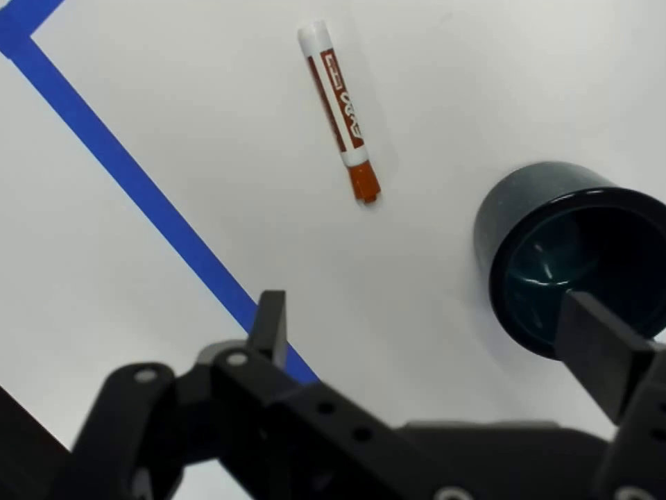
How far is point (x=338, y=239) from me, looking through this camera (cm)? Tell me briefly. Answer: The camera sees point (x=338, y=239) at a depth of 37.4 centimeters.
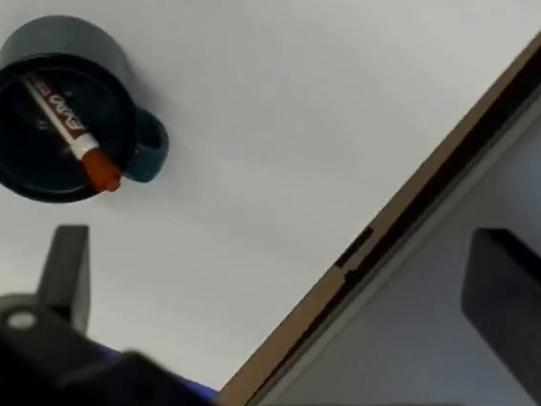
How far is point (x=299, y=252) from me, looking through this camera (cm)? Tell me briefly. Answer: The camera sees point (x=299, y=252) at a depth of 61.9 centimeters.
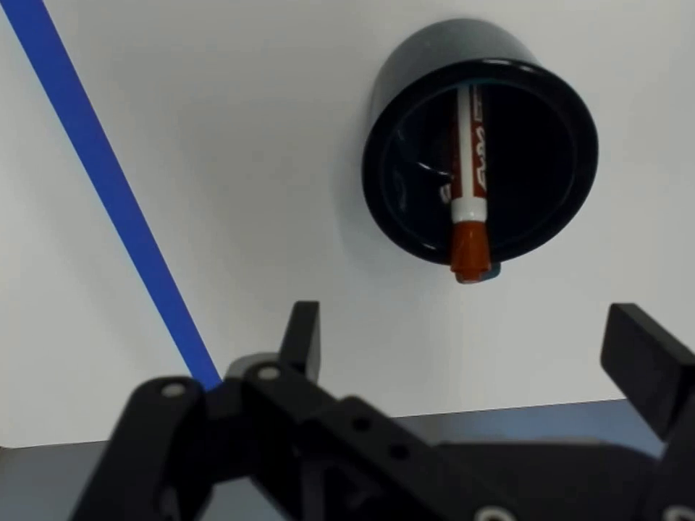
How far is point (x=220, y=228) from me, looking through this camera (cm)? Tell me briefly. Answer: The camera sees point (x=220, y=228) at a depth of 36.4 centimeters.
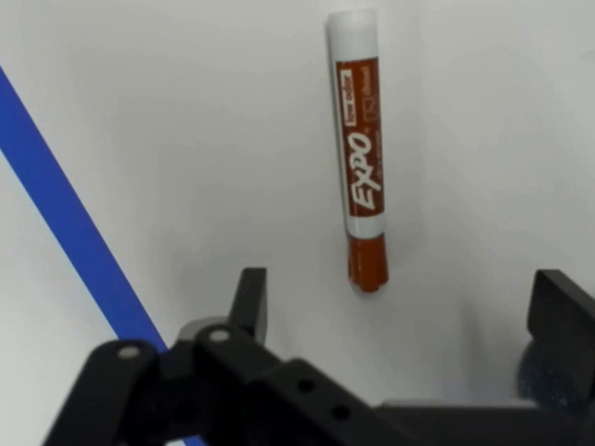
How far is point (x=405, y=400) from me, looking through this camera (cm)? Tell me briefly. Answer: The camera sees point (x=405, y=400) at a depth of 26.5 centimeters.
